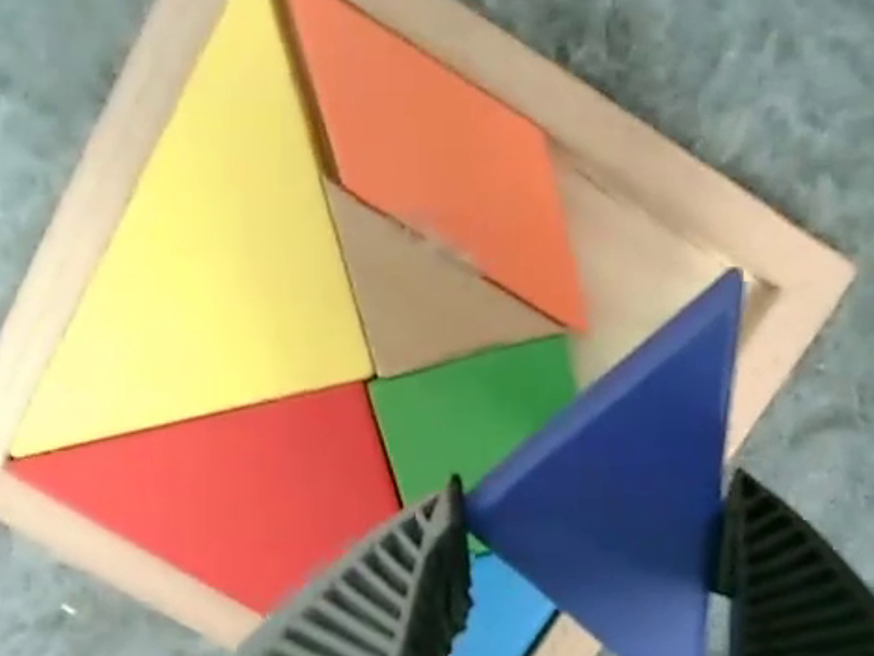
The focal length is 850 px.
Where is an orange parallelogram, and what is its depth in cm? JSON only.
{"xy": [444, 140], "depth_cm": 12.6}
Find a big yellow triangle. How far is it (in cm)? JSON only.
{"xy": [213, 271], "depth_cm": 13.4}
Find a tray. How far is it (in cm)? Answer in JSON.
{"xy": [792, 267], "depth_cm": 13.5}
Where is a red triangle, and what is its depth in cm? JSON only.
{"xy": [220, 498], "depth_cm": 14.7}
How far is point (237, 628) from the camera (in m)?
0.153
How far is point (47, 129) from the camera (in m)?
0.139
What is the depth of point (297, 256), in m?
0.132
